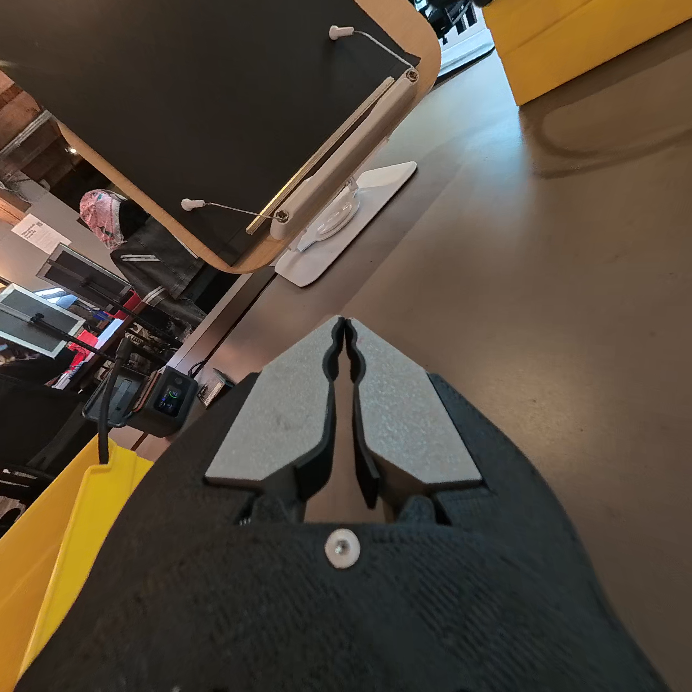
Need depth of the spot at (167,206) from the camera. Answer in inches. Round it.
11 inches
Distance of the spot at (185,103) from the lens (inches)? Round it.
11 inches
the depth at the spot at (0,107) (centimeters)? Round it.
440 centimeters
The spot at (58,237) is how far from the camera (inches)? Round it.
142 inches
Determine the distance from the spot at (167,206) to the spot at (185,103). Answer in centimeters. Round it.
10 centimeters
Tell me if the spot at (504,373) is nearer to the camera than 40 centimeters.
yes
